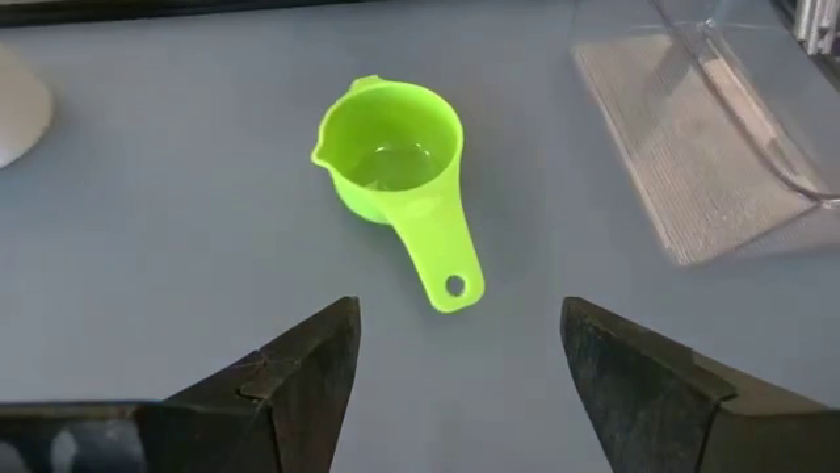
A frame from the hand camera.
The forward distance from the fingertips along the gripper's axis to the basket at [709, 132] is 19.0 cm.
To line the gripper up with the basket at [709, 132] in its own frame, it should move 17.7 cm right and 2.8 cm up.
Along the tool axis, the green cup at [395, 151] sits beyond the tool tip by 16.8 cm.
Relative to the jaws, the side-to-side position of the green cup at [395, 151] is 2.8 cm left.
